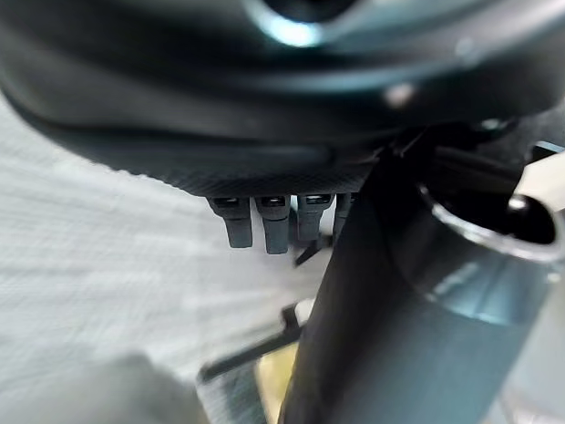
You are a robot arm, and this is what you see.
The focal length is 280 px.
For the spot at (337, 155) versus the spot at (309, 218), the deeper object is the spot at (309, 218).
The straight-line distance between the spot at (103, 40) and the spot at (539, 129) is 86 millimetres.
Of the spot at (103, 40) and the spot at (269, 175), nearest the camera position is the spot at (103, 40).
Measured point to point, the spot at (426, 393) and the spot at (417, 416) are 8 millimetres apart.
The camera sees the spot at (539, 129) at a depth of 58 millimetres.
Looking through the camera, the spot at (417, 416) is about 64 millimetres away.
